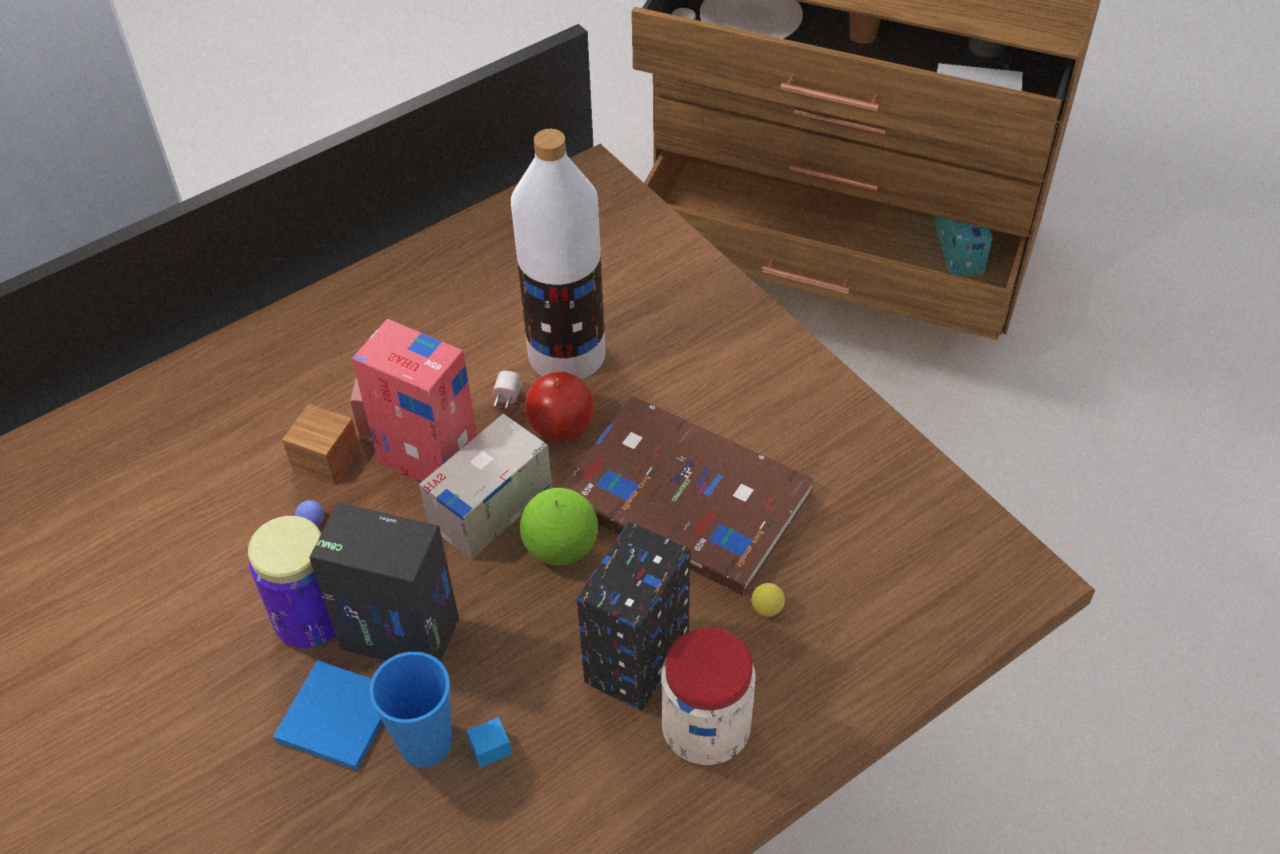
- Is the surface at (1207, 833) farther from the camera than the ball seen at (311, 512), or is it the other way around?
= surface at (1207, 833)
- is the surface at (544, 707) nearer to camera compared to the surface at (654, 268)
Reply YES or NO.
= YES
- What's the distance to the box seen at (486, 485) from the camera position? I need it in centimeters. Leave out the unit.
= 144
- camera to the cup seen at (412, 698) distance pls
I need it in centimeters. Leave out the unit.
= 133
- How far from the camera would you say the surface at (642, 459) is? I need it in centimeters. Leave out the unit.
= 153
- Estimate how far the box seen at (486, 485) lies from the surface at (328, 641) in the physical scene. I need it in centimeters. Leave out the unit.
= 22
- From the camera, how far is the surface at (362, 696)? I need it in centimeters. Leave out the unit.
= 137
